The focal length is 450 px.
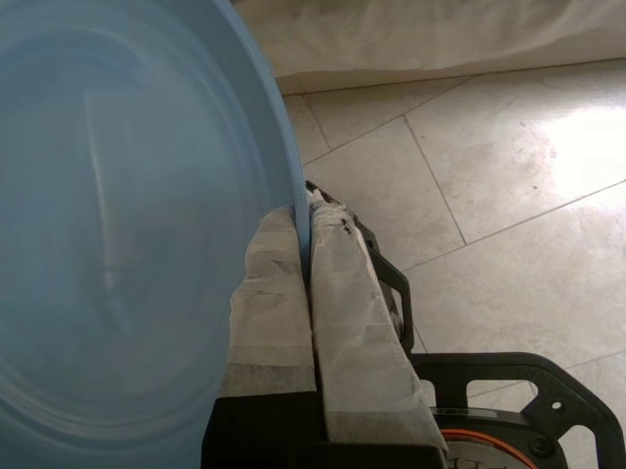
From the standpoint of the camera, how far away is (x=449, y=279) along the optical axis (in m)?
1.066

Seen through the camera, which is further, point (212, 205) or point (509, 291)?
point (509, 291)

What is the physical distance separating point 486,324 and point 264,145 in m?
1.031

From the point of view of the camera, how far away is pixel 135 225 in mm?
169

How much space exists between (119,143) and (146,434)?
0.370ft

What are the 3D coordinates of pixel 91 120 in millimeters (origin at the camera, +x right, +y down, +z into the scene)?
(-82, -42, 158)

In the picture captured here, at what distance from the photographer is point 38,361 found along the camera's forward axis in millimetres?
177

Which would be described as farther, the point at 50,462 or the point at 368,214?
the point at 368,214

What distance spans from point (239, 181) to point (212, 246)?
0.090 feet

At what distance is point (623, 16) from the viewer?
58.5cm

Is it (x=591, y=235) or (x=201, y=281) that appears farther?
(x=591, y=235)

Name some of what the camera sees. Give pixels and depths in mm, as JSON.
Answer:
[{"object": "floor tiles", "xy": [601, 137], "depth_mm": 978}, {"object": "plate", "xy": [47, 219], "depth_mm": 171}]

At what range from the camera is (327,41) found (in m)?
0.634

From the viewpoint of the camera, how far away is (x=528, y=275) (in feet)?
3.382

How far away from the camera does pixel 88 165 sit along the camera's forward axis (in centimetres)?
16.4

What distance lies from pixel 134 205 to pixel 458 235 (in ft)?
3.185

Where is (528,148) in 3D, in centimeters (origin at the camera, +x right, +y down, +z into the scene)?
(45.8, -18.4, 100.7)

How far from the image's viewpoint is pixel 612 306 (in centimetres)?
100.4
